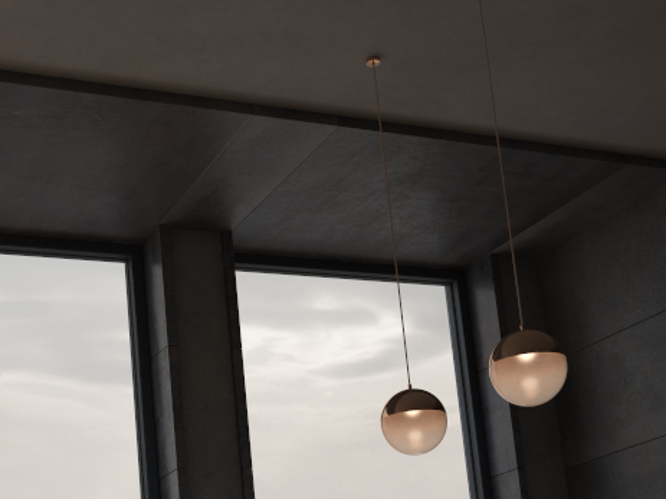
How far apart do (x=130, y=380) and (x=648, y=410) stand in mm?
2560

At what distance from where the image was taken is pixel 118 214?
6.04 metres

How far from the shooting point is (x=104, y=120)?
514 centimetres

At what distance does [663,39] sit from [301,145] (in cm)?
151

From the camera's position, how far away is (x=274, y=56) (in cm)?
493

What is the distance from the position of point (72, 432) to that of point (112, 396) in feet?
0.91

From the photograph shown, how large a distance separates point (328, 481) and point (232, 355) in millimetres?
875

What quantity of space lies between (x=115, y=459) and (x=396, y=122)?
2044 mm

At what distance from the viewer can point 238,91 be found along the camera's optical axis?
5.15 m

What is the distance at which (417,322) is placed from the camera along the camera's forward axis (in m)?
7.05

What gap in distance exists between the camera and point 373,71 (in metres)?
5.11

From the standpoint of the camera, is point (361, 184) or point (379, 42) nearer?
point (379, 42)

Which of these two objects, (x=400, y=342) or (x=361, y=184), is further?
(x=400, y=342)

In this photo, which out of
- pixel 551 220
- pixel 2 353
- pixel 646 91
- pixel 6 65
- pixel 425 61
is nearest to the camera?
pixel 6 65

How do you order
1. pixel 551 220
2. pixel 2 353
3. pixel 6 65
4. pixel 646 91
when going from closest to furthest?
1. pixel 6 65
2. pixel 646 91
3. pixel 2 353
4. pixel 551 220

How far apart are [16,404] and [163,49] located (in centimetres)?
197

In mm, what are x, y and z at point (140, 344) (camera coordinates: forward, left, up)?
(6201, 943, -461)

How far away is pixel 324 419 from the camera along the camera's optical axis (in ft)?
21.5

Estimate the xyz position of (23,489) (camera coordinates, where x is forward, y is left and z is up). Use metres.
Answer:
(5.72, 1.42, -1.09)

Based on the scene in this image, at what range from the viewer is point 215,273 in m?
6.27

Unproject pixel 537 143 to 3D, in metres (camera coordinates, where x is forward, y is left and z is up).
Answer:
(5.89, -0.92, 0.47)

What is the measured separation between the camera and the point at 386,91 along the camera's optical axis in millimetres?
5279

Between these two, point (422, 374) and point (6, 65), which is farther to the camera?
point (422, 374)
